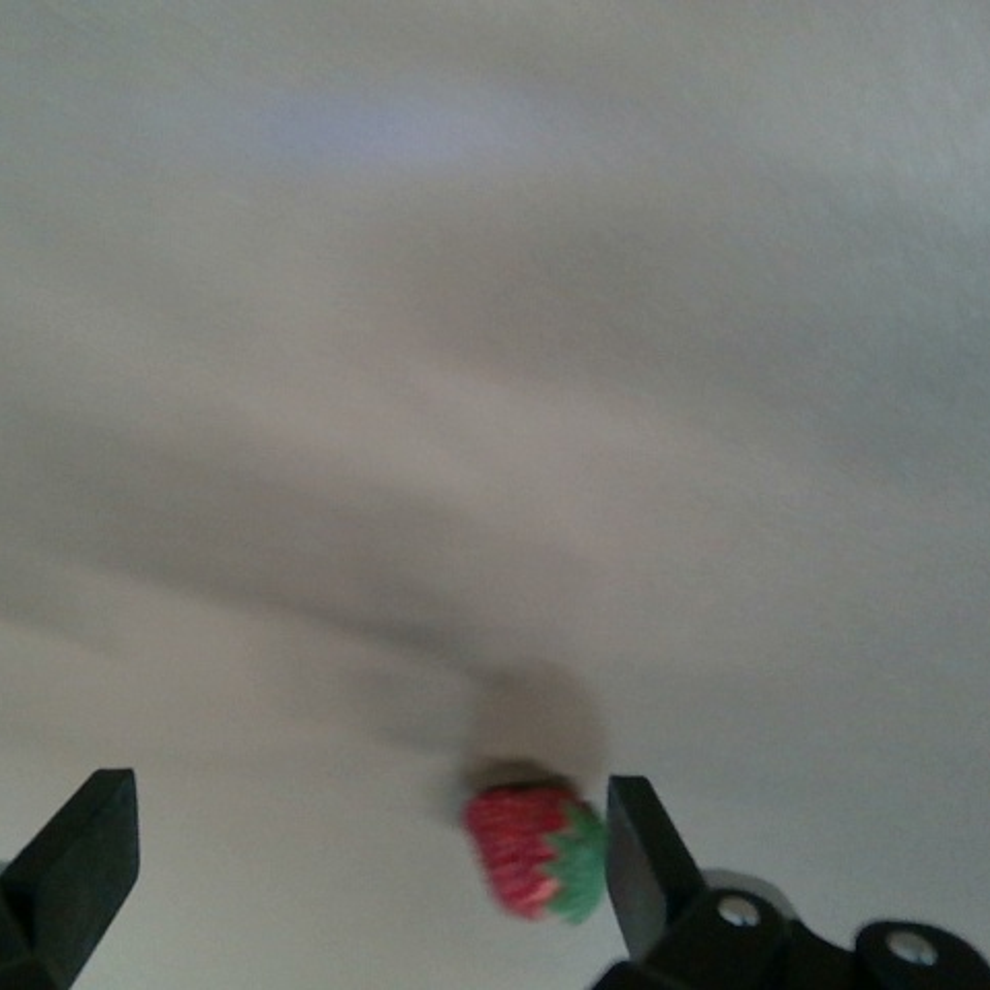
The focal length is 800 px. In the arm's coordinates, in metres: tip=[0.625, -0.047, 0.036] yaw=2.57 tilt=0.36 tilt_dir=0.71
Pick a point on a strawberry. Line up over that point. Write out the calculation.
Strawberry: at (539, 836)
Where the gripper would land: (403, 670)
Error right in the picture ≈ 0.034 m
Error up in the picture ≈ -0.035 m
Picture right, in the arm's axes = (cos(yaw), sin(yaw)) = (cos(2.57), sin(2.57)) = (-0.841, 0.541)
Picture up, in the arm's axes = (-sin(yaw), cos(yaw)) = (-0.541, -0.841)
Move = error right × picture right + error up × picture up = 0.034 × (-0.841, 0.541) + (-0.035) × (-0.541, -0.841) = (-0.010, 0.048) m
Target = tip + move = (0.625, -0.047) + (-0.010, 0.048) = (0.615, 0.001) m
Length of the move = √((-0.010)² + 0.048²) = 0.049 m
Already lined up (within 0.02 m)? 0.049 ≥ 0.02, so no
